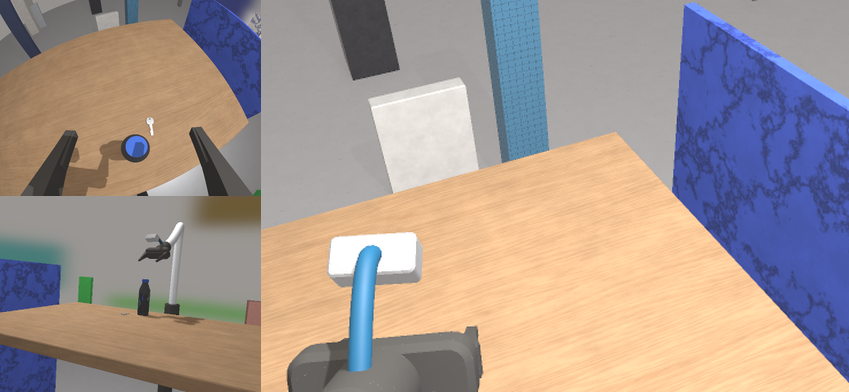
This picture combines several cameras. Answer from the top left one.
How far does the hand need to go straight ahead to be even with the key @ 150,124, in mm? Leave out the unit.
179
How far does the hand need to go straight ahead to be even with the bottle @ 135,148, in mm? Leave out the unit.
36
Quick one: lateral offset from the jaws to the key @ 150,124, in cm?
5.3 to the right
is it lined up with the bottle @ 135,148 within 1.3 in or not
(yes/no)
No
